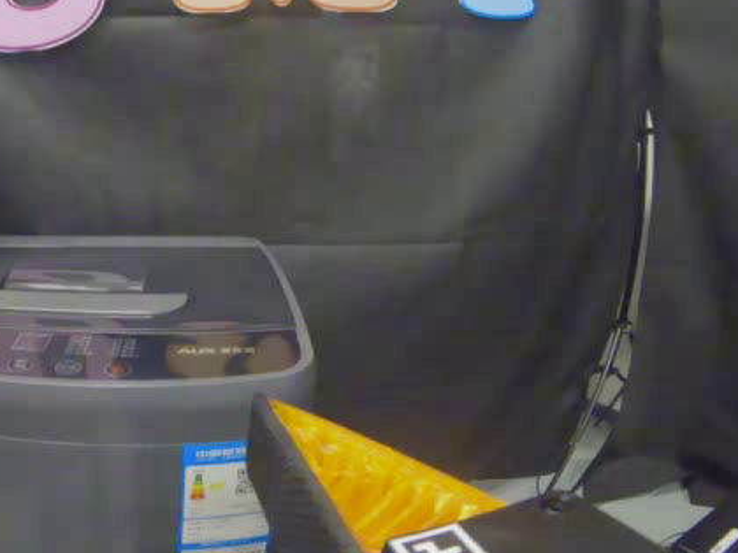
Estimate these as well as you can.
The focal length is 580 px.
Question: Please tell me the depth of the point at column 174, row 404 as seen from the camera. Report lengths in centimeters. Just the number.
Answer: 33.3

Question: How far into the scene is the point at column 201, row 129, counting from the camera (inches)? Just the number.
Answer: 28.9

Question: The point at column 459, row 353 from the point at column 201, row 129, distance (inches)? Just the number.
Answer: 22.8

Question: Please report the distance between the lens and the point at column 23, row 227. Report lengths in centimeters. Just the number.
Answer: 71.5

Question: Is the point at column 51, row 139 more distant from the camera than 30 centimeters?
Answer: Yes

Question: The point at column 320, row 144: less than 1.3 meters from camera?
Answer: Yes

